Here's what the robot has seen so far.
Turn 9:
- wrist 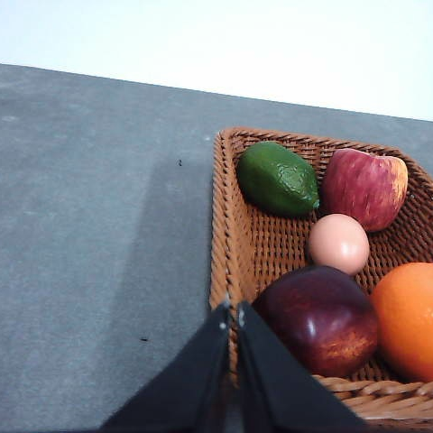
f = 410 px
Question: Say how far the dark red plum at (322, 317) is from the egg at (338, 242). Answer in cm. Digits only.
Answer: 10.3

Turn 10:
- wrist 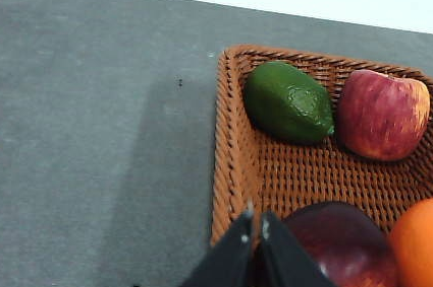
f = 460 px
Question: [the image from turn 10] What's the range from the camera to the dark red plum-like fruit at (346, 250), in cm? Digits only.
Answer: 20.8

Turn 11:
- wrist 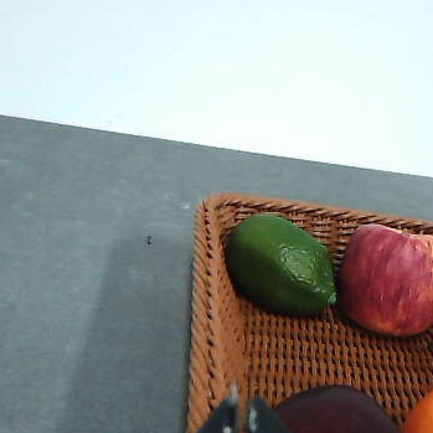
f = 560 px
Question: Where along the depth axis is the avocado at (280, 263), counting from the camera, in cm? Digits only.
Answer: 35.7

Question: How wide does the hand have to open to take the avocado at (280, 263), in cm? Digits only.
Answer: 5.8

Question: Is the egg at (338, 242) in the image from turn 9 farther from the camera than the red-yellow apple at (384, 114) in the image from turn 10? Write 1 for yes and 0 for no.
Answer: 0

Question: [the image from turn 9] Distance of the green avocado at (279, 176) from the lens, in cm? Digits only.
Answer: 35.0

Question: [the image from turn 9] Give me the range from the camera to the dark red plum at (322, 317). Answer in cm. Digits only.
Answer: 20.0

